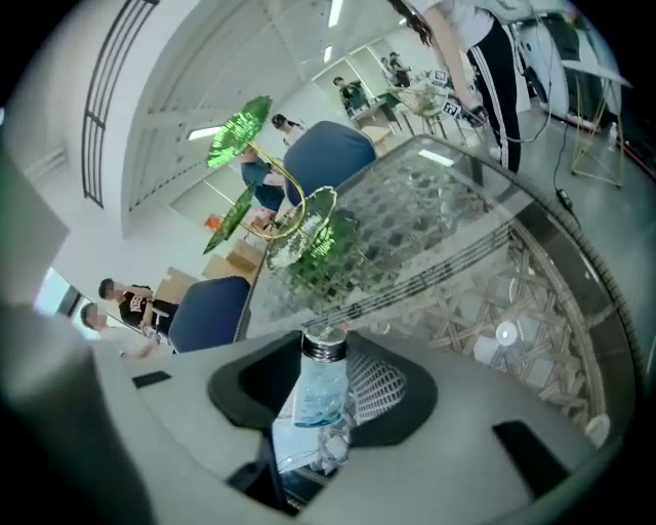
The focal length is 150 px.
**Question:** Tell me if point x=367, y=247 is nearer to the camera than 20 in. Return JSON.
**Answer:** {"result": true}

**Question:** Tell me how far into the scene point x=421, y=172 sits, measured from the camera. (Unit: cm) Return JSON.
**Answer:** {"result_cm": 24.2}

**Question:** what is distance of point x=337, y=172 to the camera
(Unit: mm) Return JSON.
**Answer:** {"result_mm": 625}

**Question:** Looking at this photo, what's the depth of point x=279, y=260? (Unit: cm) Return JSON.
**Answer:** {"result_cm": 36.2}

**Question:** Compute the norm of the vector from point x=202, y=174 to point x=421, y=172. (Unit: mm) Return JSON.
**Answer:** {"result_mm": 5530}

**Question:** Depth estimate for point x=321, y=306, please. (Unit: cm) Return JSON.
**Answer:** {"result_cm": 24.4}

